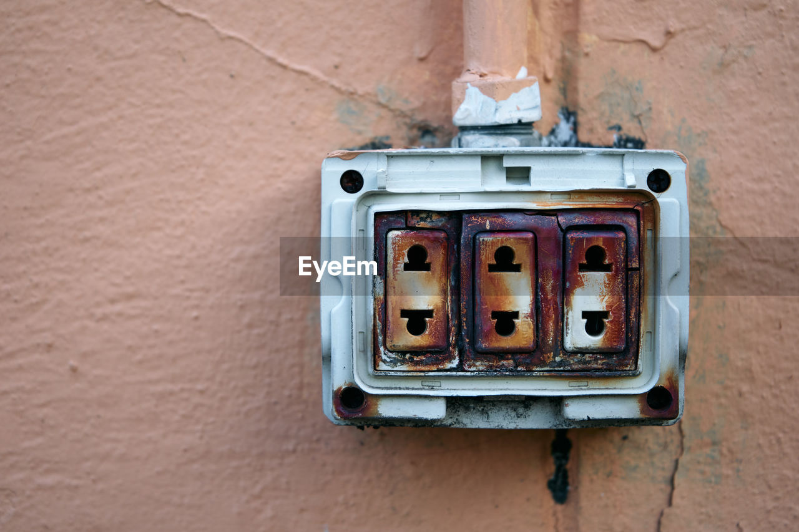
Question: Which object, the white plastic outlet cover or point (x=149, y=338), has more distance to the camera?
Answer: point (x=149, y=338)

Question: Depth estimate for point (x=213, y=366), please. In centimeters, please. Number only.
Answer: 25.4

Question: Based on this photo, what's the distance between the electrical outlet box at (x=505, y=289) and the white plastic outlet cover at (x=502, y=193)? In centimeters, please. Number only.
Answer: 2.7

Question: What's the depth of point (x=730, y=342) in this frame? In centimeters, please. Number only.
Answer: 25.6

